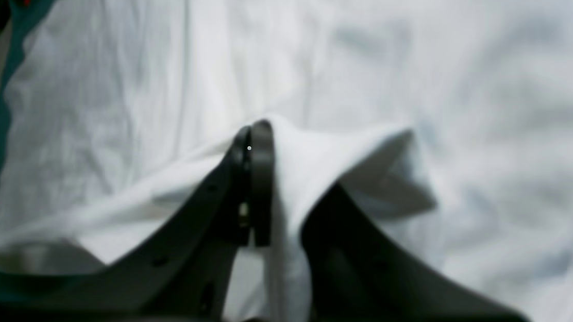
estimated 3D distance, the surface at <479, 160> to the surface at <165, 264>: 14.3 centimetres
depth reading for the surface at <169, 239>: 6.3 centimetres
nearer of the surface at <479, 160> and the surface at <398, 110>: the surface at <479, 160>
distance from the surface at <394, 90> to the surface at <398, 110>: 1.3 centimetres
the surface at <165, 264> range from camera: 5.7 centimetres
the surface at <394, 90> vs the surface at <162, 161> nearer: the surface at <394, 90>
measured depth of the surface at <563, 5>: 14.4 centimetres
